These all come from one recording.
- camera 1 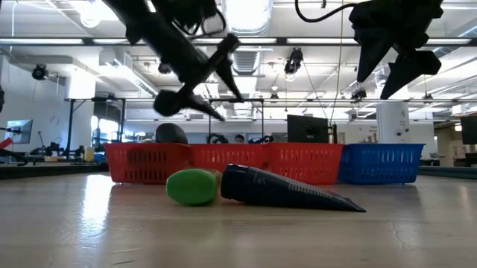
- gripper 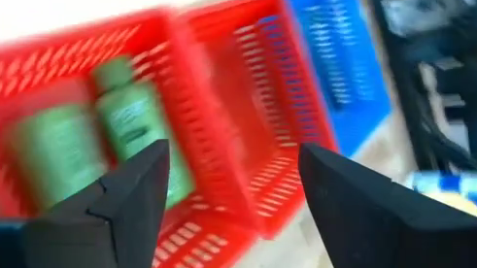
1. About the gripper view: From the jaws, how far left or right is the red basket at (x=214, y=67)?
0.004 meters to the left
